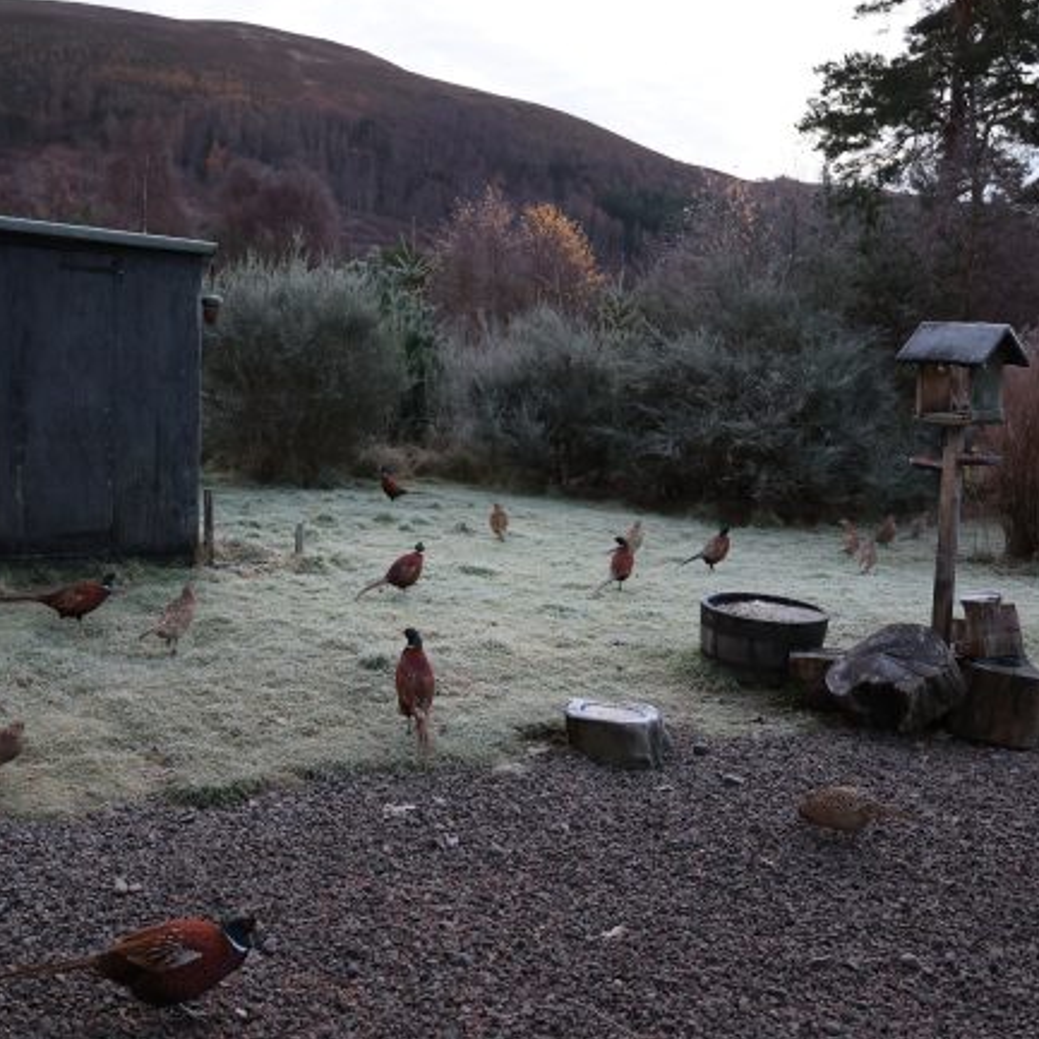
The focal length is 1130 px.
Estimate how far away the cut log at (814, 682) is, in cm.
560.9
